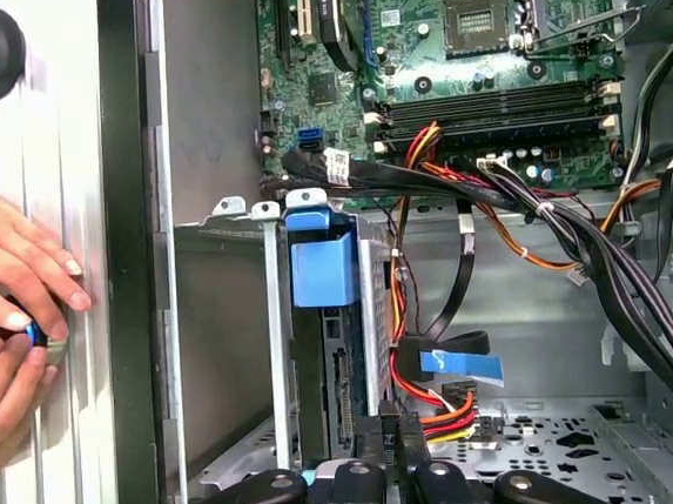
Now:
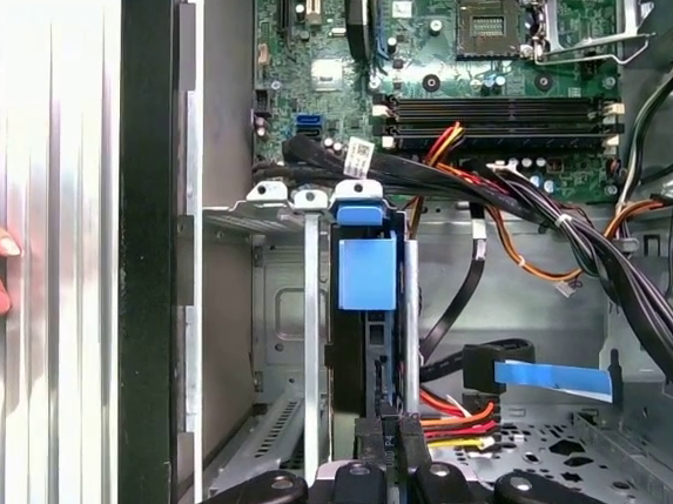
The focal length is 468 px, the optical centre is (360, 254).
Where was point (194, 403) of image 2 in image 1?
[175, 393]
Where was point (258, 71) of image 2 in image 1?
[263, 93]
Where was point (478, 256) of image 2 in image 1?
[467, 251]
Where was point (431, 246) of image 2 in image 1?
[439, 243]
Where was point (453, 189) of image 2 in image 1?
[433, 187]
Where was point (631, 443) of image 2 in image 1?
[650, 436]
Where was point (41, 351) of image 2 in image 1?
[102, 358]
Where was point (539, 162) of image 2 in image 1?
[534, 151]
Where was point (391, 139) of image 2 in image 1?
[381, 143]
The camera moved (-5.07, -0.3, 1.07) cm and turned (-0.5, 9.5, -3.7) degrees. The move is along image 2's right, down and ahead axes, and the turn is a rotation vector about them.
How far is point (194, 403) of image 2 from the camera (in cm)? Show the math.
In image 1: (175, 393)
Lens distortion: small
Corrected for the turn = (175, 393) rotated by (0.5, -9.5, 3.7) degrees = (69, 385)
Parallax in x = 69 - 194 = -125 px
Pixels from centre = 69 - 360 = -291 px
Depth = (focal length * move right - pixels from centre * move ahead) / parallax = (468 * (-5.07) - (-291) * 1.07) / (-125) = (-2372.76 - (-311.37)) / (-125) = -2061.39 / (-125) = 16.5 cm
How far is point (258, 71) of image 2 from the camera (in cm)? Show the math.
In image 1: (263, 93)
Lens distortion: small
Corrected for the turn = (263, 93) rotated by (0.5, -9.5, 3.7) degrees = (190, 72)
Parallax in x = 190 - 258 = -68 px
Pixels from centre = 190 - 360 = -170 px
Depth = (focal length * move right - pixels from centre * move ahead) / parallax = (468 * (-5.07) - (-170) * 1.07) / (-68) = (-2372.76 - (-181.9)) / (-68) = -2190.86 / (-68) = 32.2 cm
